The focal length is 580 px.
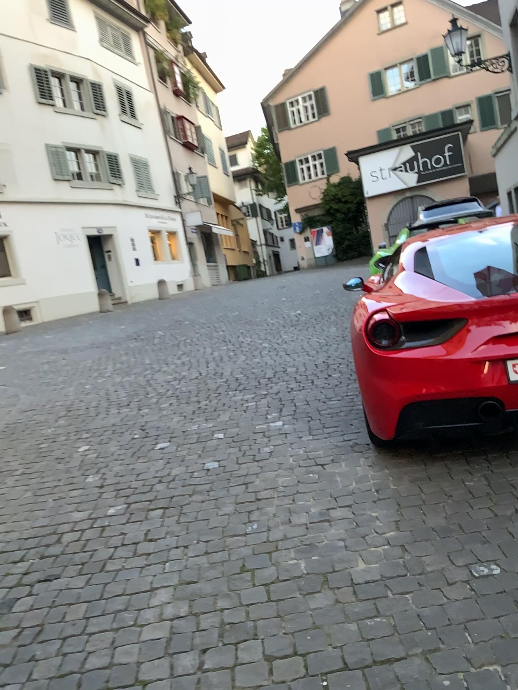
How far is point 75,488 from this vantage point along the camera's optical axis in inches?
145

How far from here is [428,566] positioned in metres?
2.23

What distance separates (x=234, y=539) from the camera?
2.70 m

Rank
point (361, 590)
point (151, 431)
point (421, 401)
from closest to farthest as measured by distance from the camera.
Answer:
point (361, 590)
point (421, 401)
point (151, 431)

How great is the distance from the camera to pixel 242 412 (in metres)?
4.74

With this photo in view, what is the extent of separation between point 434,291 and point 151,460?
218cm

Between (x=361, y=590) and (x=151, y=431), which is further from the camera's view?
(x=151, y=431)

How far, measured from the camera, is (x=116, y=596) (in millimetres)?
2408

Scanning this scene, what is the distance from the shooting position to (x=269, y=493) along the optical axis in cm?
314

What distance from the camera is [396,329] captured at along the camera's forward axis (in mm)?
2982

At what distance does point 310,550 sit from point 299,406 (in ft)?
7.00

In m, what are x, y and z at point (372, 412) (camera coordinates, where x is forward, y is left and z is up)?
(3.09, -0.61, -0.40)

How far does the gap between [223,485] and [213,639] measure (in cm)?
132

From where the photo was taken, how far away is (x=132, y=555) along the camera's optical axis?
272 cm

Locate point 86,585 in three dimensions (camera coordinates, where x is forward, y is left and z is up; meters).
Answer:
(2.53, 0.75, -1.09)

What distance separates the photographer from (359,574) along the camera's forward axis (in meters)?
2.26

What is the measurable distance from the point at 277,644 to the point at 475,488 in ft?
4.25

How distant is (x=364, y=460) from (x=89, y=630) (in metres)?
1.74

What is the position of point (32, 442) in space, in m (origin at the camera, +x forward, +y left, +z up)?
(4.87, 1.90, -0.88)

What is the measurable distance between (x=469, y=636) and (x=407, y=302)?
1.69m

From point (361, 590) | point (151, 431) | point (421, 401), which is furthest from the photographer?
point (151, 431)
